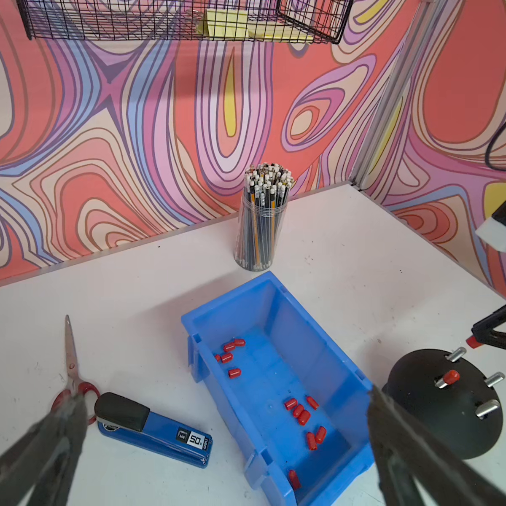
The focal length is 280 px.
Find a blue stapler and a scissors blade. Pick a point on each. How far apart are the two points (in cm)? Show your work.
Blue stapler: pixel (130, 424), depth ≈ 32.9 cm
Scissors blade: pixel (71, 359), depth ≈ 42.9 cm
Offset across the image ≈ 12.7 cm
Depth offset = 42.9 − 32.9 = 10.0 cm
Straight-line distance = √(offset across the image² + depth offset²) = √(12.7² + 10.0²) = 16.2 cm
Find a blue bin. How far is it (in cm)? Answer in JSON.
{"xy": [290, 361], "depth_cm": 44.8}
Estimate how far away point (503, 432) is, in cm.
39.9
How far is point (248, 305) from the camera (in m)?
0.431
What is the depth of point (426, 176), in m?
0.714
